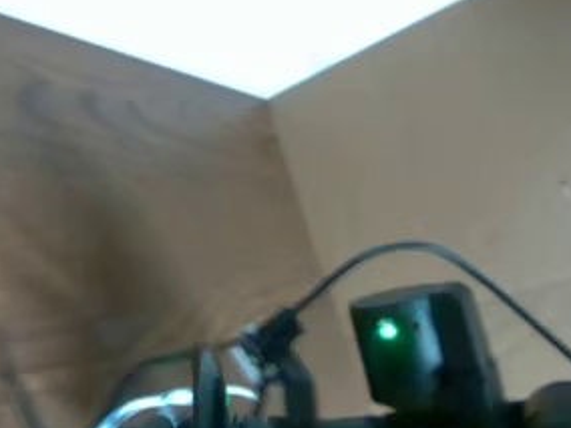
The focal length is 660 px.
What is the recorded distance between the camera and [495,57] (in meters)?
0.946

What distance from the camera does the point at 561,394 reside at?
0.375m

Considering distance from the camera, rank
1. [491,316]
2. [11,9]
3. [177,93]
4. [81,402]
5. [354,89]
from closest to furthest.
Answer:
[81,402] → [11,9] → [177,93] → [491,316] → [354,89]

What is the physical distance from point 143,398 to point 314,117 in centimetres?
60.7

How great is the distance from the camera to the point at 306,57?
0.988 metres

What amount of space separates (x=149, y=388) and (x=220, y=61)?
0.477 m

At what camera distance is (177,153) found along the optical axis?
79.1 centimetres

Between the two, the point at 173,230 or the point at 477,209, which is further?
the point at 477,209

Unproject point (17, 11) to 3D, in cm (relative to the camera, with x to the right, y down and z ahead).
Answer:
(-25.8, -19.6, 60.3)

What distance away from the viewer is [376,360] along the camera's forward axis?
14.78 inches

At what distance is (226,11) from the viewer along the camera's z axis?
0.760 metres

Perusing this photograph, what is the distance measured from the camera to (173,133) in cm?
79.7

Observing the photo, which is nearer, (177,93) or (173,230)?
(173,230)

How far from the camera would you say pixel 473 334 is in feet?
1.202

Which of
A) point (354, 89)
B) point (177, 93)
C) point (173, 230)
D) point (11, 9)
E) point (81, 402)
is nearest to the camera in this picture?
point (81, 402)

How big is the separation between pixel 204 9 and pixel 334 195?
41.0cm

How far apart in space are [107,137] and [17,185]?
0.513 feet

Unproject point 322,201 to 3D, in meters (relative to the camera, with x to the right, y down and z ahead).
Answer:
(0.055, -0.019, 1.059)

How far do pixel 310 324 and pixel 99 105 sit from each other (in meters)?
0.448

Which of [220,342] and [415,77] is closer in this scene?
[220,342]

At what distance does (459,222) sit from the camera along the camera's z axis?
3.182 feet

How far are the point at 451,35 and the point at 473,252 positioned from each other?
0.312 metres

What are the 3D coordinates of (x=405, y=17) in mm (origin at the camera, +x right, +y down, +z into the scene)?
(168, -283, 966)
